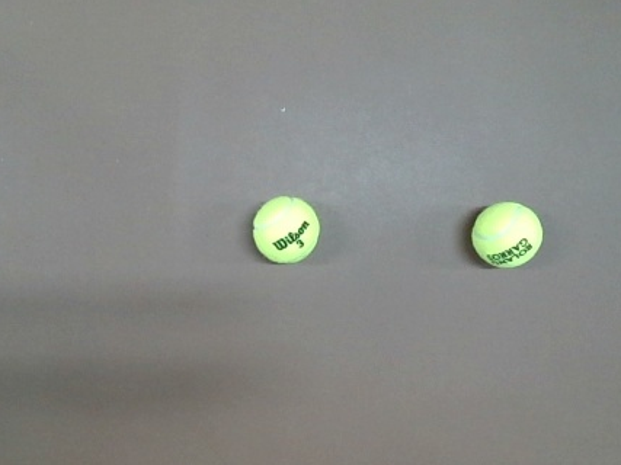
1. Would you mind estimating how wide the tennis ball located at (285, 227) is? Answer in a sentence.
Side to side, the width of the tennis ball located at (285, 227) is about 66 mm.
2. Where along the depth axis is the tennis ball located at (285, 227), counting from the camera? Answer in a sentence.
The tennis ball located at (285, 227) lies at roughly 557 mm from the camera.
